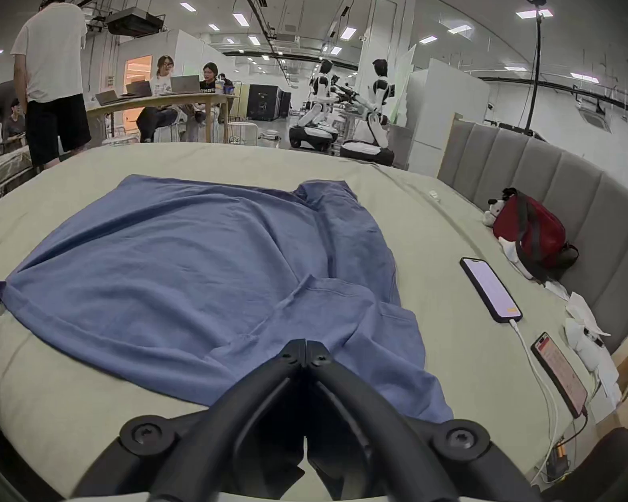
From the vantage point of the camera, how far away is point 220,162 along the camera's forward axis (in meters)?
0.654

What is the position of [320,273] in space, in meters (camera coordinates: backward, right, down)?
(-0.302, 0.009, 0.030)

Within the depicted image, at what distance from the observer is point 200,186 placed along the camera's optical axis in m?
0.464

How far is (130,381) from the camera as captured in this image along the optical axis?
5.21 inches

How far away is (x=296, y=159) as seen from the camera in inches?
32.33

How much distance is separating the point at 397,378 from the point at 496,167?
0.896 metres

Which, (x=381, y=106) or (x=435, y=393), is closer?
(x=435, y=393)

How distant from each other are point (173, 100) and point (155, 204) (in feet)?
5.519

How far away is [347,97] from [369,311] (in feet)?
10.213

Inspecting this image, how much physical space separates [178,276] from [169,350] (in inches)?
4.38

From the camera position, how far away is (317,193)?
456 millimetres

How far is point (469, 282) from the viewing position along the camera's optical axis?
34.6 centimetres

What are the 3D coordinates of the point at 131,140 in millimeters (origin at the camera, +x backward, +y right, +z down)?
(-1211, -1386, -820)

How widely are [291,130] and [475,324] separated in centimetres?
373.4

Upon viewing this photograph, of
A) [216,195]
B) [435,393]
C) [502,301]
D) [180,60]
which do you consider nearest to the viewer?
[435,393]

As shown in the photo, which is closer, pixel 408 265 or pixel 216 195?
pixel 408 265

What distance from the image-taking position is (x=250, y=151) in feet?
2.736

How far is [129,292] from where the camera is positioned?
20.2cm

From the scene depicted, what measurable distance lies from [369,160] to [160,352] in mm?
2937

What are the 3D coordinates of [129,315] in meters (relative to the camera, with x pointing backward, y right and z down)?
(-0.180, -0.192, 0.070)

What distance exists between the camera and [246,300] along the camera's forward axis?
9.54 inches

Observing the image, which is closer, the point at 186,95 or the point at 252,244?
the point at 252,244

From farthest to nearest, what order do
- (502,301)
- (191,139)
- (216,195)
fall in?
(191,139), (216,195), (502,301)
